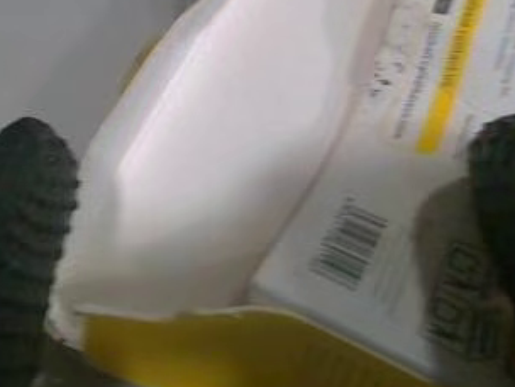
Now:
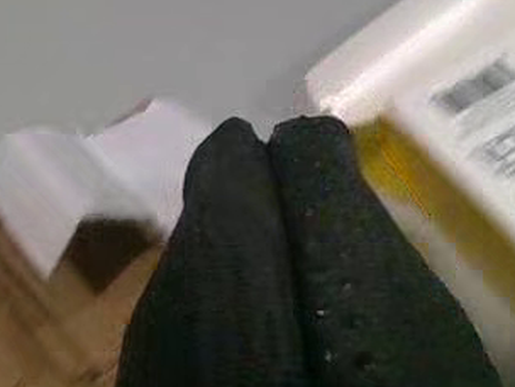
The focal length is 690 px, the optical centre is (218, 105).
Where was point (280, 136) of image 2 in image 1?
on the gripper
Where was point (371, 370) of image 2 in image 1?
on the gripper
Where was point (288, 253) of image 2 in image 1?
on the gripper
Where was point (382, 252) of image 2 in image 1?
on the gripper
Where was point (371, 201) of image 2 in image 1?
on the gripper
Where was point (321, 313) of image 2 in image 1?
on the gripper
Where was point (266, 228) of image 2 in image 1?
on the gripper
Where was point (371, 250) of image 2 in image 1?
on the gripper
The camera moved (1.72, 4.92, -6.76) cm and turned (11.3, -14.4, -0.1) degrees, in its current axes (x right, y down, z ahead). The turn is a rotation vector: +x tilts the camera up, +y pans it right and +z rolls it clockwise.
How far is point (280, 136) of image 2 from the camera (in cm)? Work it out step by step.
Match in image 1: it moves with the camera, so can't triangulate
Depth by eye ≈ 9.3 cm
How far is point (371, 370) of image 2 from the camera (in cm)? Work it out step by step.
Match in image 1: it moves with the camera, so can't triangulate
Depth by eye ≈ 5.7 cm
